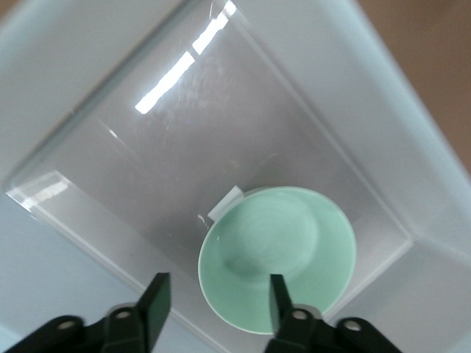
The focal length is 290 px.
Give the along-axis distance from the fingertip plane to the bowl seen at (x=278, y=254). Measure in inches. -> Around 4 in forward.
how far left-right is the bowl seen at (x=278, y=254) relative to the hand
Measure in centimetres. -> Maybe 5 cm to the right.
